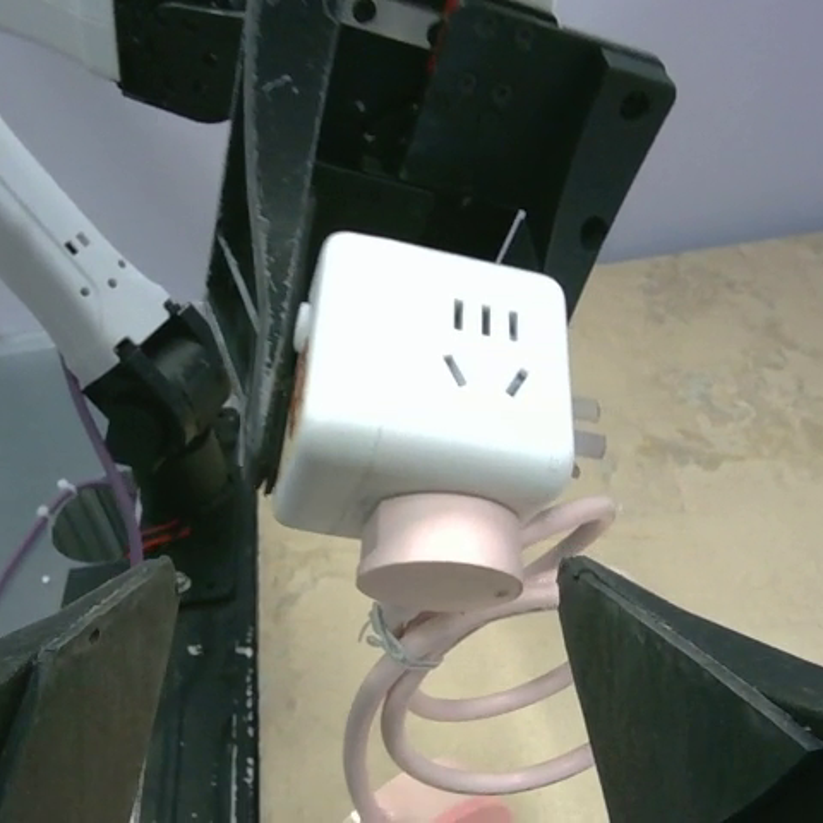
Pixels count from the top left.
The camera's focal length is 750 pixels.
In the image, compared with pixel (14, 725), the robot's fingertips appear higher.
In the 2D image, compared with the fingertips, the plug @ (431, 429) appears higher.
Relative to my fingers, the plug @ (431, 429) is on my right.
